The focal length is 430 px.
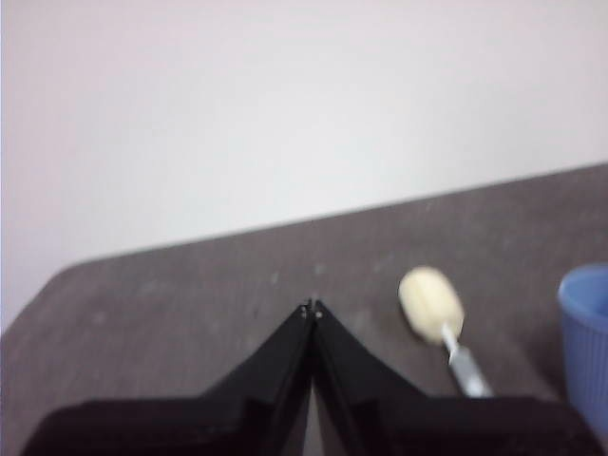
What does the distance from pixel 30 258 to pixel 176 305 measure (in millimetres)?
336

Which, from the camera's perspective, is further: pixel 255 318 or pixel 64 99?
pixel 64 99

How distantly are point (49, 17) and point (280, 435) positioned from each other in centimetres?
69.8

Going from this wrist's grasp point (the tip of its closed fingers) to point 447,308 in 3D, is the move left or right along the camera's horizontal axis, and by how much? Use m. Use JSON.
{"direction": "right", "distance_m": 0.134}

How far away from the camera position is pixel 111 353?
1.627 ft

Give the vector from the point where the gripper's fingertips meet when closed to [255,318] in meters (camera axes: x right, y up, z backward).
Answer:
(-0.068, -0.082, -0.386)

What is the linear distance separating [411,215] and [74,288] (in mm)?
545

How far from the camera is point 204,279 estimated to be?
24.56 inches

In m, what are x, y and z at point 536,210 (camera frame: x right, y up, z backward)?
(0.349, 0.028, -0.672)

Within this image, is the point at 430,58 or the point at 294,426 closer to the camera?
the point at 294,426

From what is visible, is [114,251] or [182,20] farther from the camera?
[114,251]

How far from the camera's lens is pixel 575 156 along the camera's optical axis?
78.2 centimetres

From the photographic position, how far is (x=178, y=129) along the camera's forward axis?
67.2cm

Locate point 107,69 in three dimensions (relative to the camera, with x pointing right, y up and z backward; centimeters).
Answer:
(-29.3, 22.9, -62.5)

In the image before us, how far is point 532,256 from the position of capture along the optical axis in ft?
1.832

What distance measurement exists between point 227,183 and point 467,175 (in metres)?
0.421

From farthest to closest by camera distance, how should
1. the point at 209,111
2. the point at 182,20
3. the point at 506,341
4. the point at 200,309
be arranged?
the point at 209,111 > the point at 182,20 > the point at 200,309 > the point at 506,341

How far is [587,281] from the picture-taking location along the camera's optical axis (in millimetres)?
326

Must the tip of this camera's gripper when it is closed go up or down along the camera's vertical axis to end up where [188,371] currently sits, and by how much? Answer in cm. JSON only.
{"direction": "down", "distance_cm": 12.2}

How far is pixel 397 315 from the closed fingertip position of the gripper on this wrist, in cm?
37.4

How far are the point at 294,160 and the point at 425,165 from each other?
0.228 m

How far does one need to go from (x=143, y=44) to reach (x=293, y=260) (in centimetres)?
37.6

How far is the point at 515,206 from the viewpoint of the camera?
27.31 inches

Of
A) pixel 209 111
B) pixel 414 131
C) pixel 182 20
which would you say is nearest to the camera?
pixel 182 20

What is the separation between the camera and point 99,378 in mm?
459

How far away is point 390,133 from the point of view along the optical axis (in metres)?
0.718

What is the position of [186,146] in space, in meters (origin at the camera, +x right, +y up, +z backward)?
(-0.197, 0.130, -0.684)
